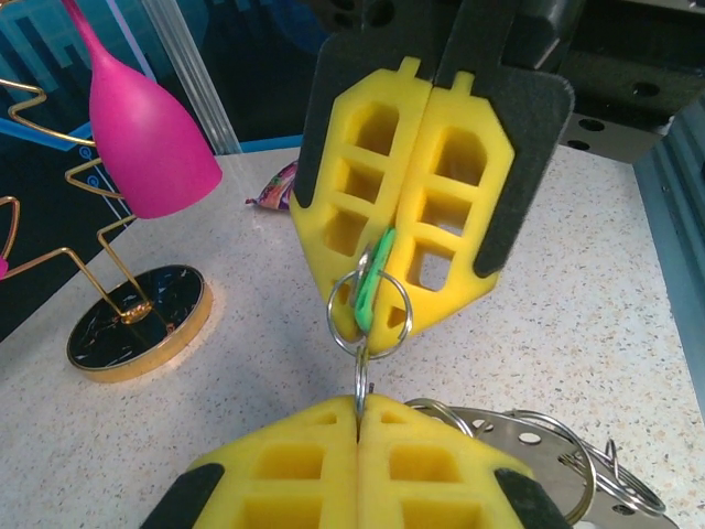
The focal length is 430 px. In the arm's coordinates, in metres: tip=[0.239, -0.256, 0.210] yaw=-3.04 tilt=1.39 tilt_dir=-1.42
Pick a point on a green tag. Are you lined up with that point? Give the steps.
Green tag: pixel (370, 281)
Going straight down, the gripper lands at: (358, 421)
Error right in the picture ~ 0.008 m
Error up in the picture ~ 0.020 m
Picture right, in the arm's axes = (cos(yaw), sin(yaw)) = (cos(-3.04), sin(-3.04)) = (-0.995, -0.101)
Picture up, in the arm's axes = (-sin(yaw), cos(yaw)) = (0.101, -0.995)
Move = error right * picture right + error up * picture up = 0.008 * (-0.995, -0.101) + 0.020 * (0.101, -0.995) = (-0.006, -0.021) m
Target = tip + move = (0.239, -0.256) + (-0.006, -0.021) = (0.233, -0.277) m
Distance to move = sqrt((-0.006)**2 + (-0.021)**2) = 0.022 m
Lined up (within 0.02 m)? 0.022 >= 0.02, so no
